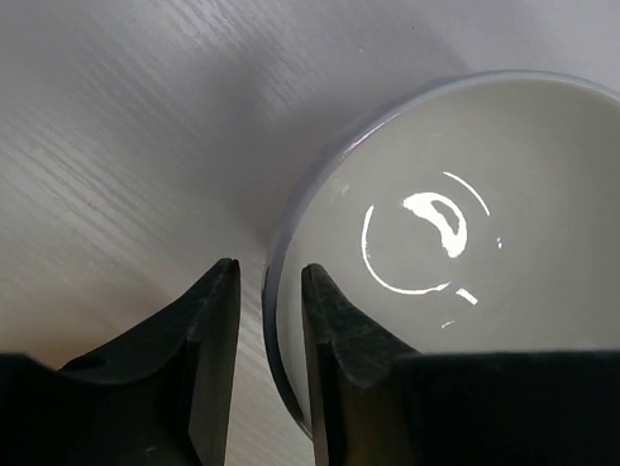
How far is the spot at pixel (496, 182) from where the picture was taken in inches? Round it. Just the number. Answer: 6
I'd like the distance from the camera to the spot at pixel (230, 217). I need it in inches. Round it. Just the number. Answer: 7
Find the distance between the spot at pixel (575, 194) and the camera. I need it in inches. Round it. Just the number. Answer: 6
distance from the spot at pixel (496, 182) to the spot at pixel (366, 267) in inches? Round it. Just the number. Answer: 2
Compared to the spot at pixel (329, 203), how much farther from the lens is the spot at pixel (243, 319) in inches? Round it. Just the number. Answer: 1
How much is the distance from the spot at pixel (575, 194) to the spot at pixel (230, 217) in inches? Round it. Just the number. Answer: 4
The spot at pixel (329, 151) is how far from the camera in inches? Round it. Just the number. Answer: 7
